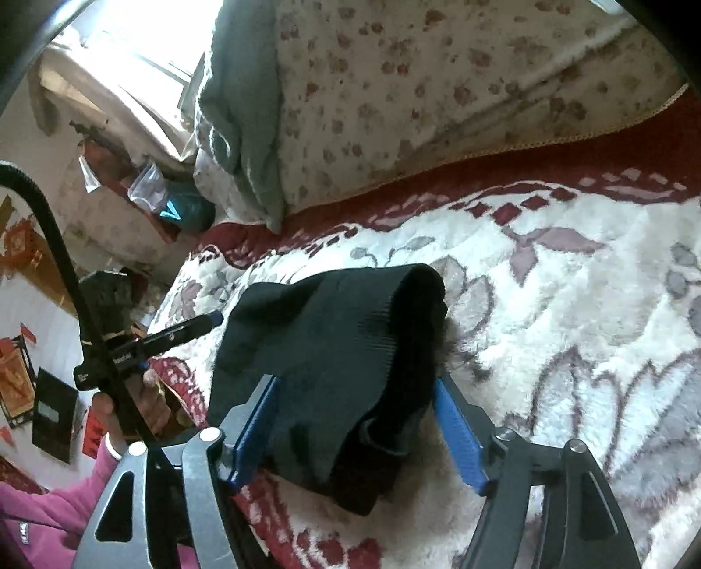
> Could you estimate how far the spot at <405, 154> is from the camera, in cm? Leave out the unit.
33.4
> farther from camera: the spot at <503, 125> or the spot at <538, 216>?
spot at <503, 125>
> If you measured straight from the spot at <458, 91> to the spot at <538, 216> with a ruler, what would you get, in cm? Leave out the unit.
20.3
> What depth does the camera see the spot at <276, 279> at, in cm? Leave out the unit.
42.7
